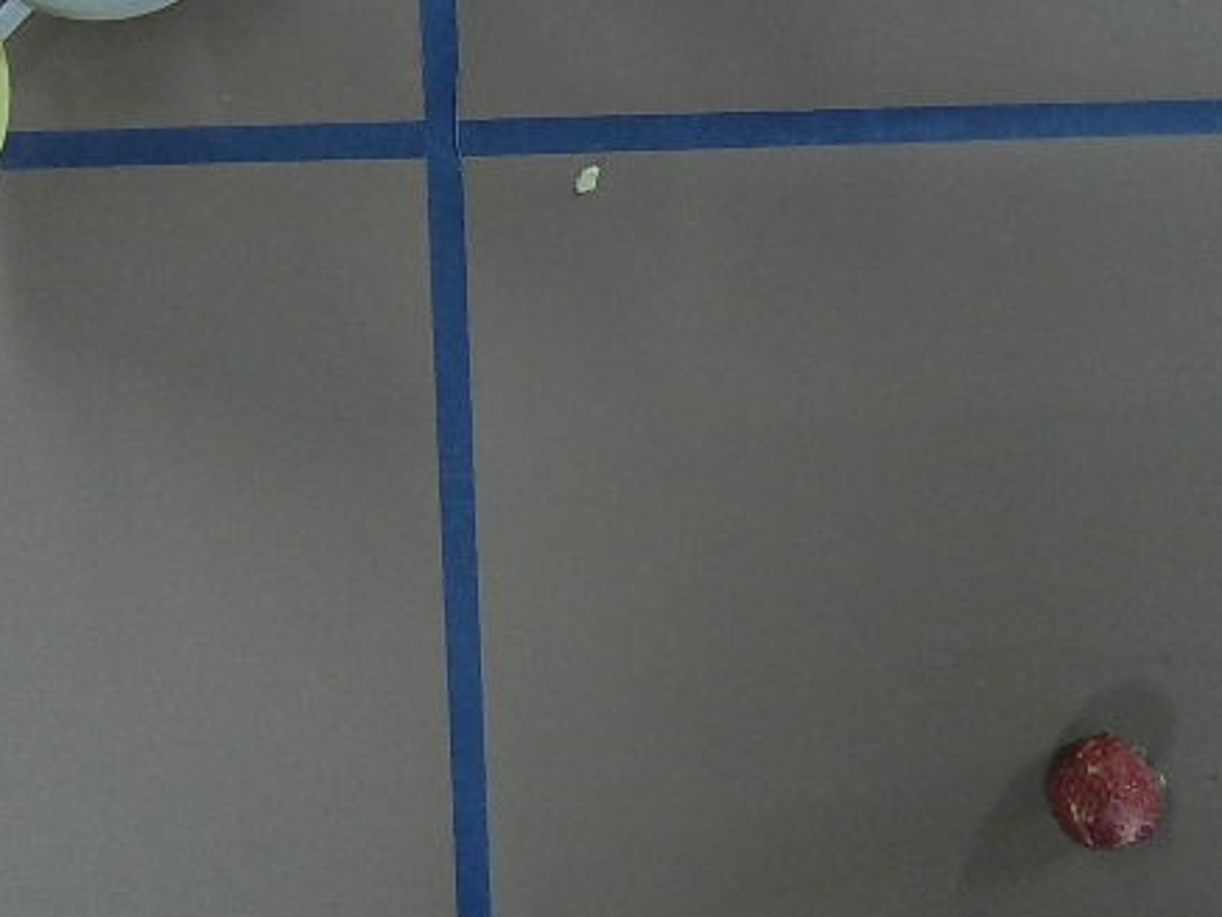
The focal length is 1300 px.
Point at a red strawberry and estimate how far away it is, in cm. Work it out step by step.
Position in the image: (1103, 789)
Edge pixels: (1051, 807), (1159, 777)
Size in the image = √((1159 − 1051)² + (807 − 777)²) = 112 px
Physical size ≈ 3.0 cm
Depth = focal length × physical size ÷ size in the image = 1300 × 3.0 ÷ 112 = 34.8 cm
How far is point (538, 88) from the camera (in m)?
0.350
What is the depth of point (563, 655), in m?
0.368
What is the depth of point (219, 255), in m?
0.349
